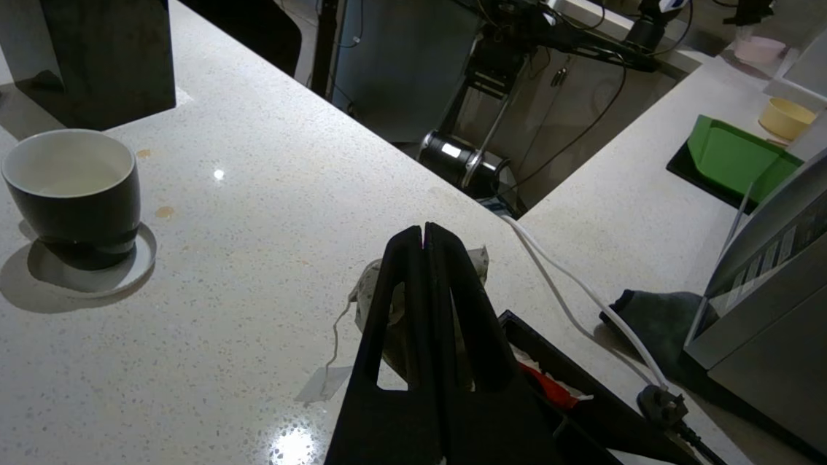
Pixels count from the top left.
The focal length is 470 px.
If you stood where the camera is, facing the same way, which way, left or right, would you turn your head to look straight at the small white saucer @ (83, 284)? left
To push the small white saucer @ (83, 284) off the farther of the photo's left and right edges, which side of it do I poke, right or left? left
